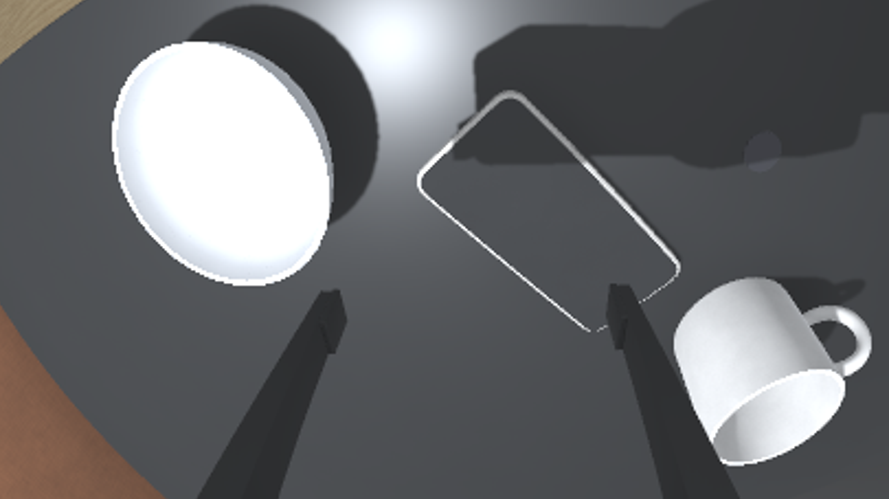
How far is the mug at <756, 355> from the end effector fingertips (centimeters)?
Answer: 17.9 cm.
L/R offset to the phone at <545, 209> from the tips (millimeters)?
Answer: 32 mm to the right.
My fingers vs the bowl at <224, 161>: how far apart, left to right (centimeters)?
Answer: 14.7 cm to the left.
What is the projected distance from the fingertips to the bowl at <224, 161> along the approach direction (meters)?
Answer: 0.113 m.
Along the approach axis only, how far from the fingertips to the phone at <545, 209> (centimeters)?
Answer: 10.6 cm.
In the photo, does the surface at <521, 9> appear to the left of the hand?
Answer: Nope.
